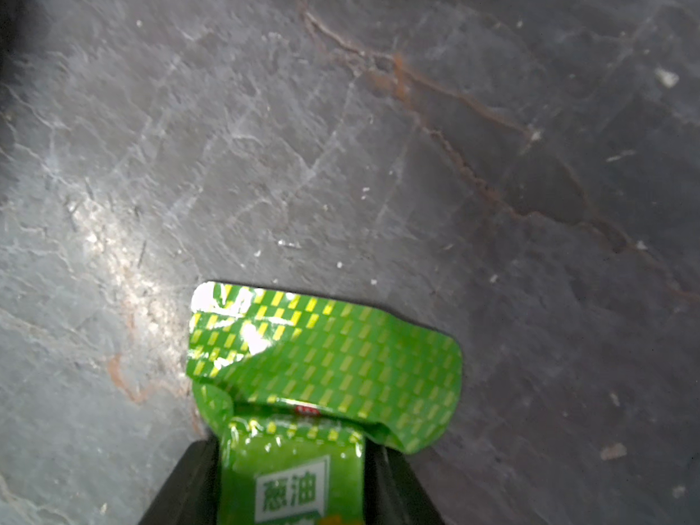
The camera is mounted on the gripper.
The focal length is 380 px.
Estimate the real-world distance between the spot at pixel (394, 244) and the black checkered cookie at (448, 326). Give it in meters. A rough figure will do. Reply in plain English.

The camera can't see the black checkered cookie from here.

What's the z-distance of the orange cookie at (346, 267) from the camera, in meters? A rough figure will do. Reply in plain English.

I can't find the orange cookie in this picture.

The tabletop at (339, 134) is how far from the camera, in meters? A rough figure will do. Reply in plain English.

The camera depth at the tabletop at (339, 134) is 0.10 m.

